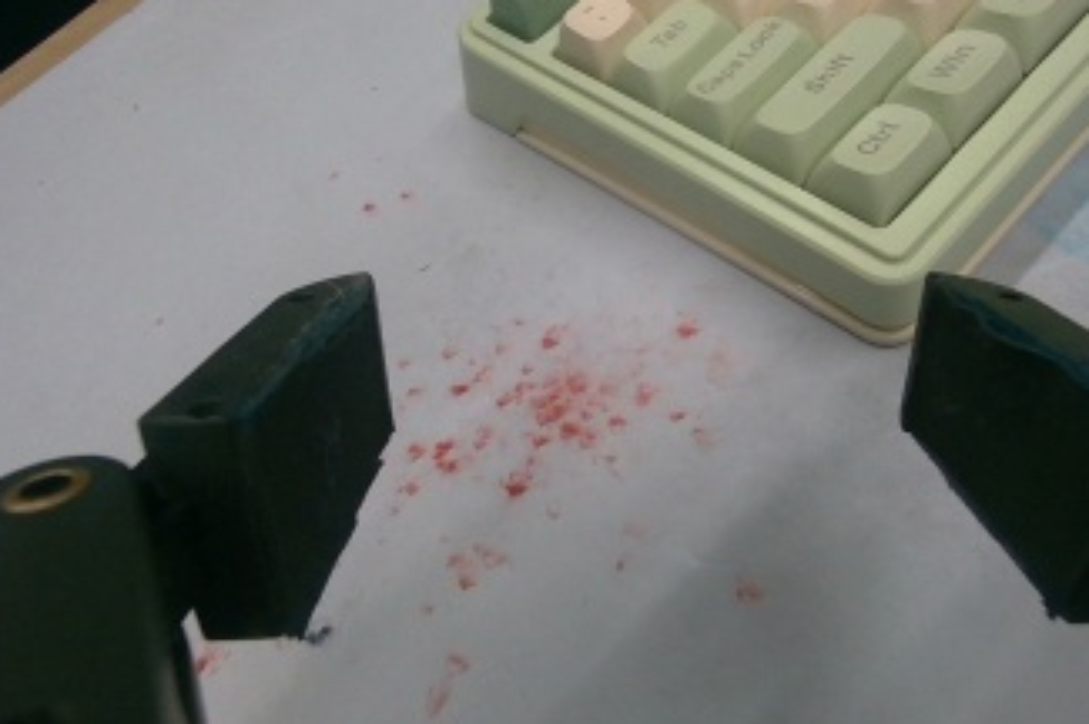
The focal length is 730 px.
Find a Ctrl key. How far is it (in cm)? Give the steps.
Pixel: (889, 155)
Edge pixels: (842, 206), (925, 114)
Span in pixels = sqrt((925 - 842)**2 + (206 - 114)**2) = 124 px
Real span ~ 2.3 cm
Depth = focal length * real span / span in pixels = 730 * 2.3 / 124 = 13.5 cm
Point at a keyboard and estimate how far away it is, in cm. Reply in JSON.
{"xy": [832, 112], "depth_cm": 14.2}
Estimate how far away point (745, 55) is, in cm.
15.5
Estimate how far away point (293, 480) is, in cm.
7.8
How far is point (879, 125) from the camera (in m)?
0.14
